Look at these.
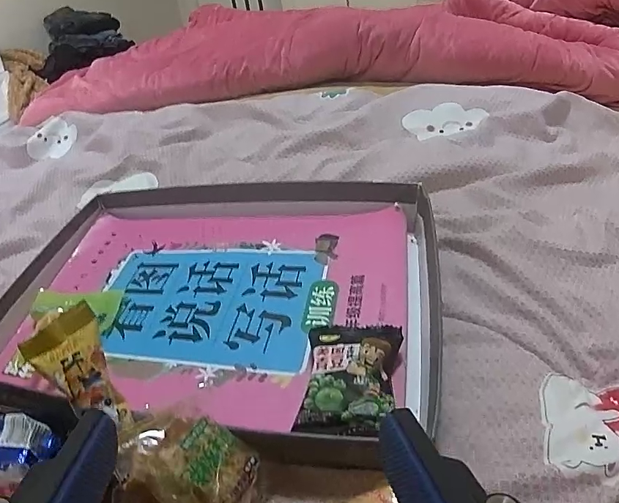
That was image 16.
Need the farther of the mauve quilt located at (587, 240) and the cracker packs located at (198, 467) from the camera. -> The mauve quilt
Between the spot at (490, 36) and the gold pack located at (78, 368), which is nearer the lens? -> The gold pack located at (78, 368)
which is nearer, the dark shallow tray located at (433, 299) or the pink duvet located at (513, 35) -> The dark shallow tray
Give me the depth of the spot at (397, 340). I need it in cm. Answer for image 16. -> About 23.6cm
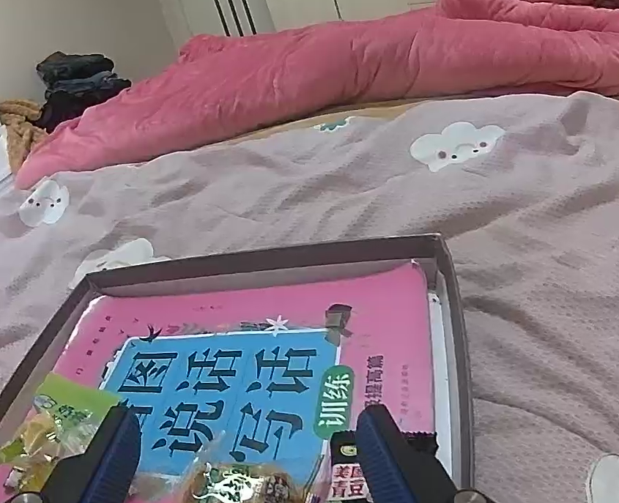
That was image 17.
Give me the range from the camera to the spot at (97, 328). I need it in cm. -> About 34.4cm
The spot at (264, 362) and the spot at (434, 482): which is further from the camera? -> The spot at (264, 362)
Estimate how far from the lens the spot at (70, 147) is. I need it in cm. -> About 72.9cm
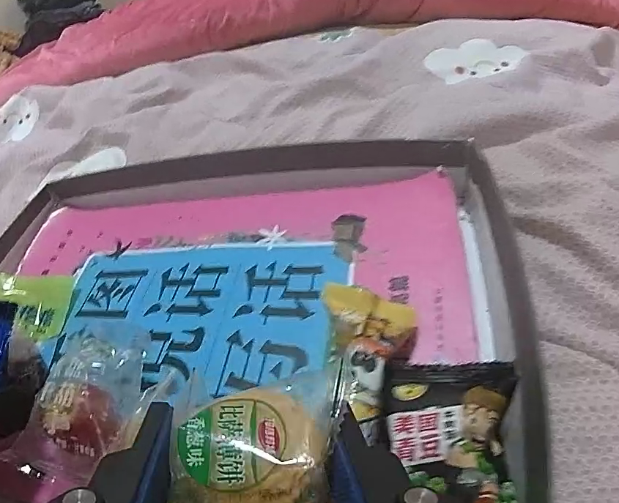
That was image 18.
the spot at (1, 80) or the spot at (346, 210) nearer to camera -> The spot at (346, 210)
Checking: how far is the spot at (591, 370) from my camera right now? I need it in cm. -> About 15.6cm
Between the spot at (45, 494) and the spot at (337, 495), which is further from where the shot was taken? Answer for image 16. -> The spot at (337, 495)
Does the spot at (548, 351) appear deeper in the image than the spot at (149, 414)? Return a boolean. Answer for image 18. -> True
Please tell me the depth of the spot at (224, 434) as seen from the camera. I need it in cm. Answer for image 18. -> About 10.0cm
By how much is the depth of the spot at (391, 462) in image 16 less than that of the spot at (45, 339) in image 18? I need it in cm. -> 10.5cm
